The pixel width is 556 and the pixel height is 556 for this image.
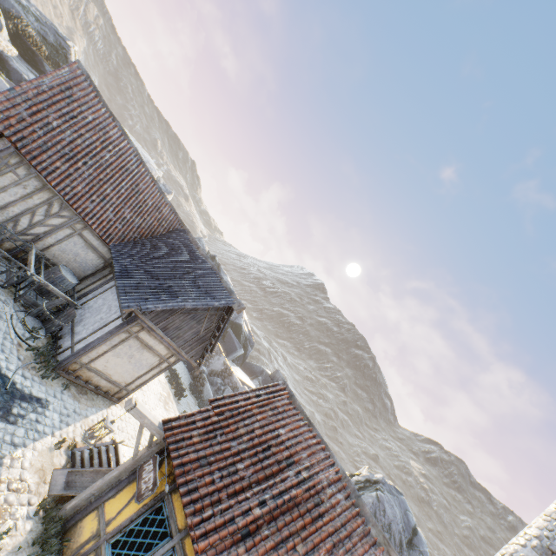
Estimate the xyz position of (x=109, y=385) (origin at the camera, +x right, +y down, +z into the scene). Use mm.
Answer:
(-6240, 3962, 10266)

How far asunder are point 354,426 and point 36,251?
81.2 metres

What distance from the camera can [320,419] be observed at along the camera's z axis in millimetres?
59219

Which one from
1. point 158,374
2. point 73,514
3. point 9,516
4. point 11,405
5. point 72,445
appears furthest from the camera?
point 158,374

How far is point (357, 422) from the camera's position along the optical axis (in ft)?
254

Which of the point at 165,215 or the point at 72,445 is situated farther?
the point at 165,215

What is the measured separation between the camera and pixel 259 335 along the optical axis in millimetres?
58344

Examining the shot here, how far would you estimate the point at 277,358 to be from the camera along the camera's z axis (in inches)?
2549

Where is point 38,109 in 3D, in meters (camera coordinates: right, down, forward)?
(-7.86, -5.55, 9.13)

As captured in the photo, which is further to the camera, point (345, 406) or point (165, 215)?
point (345, 406)

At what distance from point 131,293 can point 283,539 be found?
7813 mm

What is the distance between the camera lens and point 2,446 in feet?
19.9

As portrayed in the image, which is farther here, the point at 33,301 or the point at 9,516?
the point at 33,301

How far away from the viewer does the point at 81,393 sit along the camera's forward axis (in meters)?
9.37

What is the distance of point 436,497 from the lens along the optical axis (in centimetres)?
7169

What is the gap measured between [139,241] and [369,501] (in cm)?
1501

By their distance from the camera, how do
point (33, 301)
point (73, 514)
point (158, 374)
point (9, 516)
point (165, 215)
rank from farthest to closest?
1. point (165, 215)
2. point (158, 374)
3. point (33, 301)
4. point (73, 514)
5. point (9, 516)

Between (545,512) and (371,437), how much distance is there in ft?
274

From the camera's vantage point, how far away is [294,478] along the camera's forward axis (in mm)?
6473

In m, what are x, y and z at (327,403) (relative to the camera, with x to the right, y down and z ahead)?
(12.39, 31.13, 68.94)

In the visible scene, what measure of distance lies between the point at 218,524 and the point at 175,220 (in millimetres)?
13388

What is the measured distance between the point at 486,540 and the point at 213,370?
97.3m

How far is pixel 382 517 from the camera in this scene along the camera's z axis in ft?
37.5
